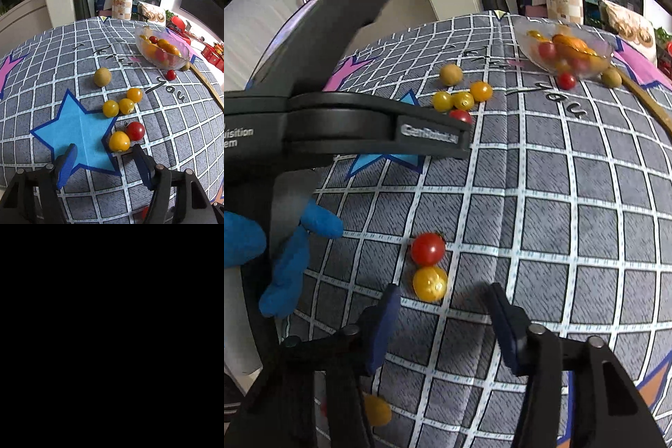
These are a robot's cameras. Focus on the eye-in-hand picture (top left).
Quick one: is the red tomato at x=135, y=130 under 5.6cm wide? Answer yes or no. yes
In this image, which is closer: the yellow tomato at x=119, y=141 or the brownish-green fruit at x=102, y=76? the yellow tomato
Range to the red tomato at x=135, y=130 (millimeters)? 113mm
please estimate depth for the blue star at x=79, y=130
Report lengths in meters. 0.13m
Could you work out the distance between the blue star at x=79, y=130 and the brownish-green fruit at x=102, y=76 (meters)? 0.08m
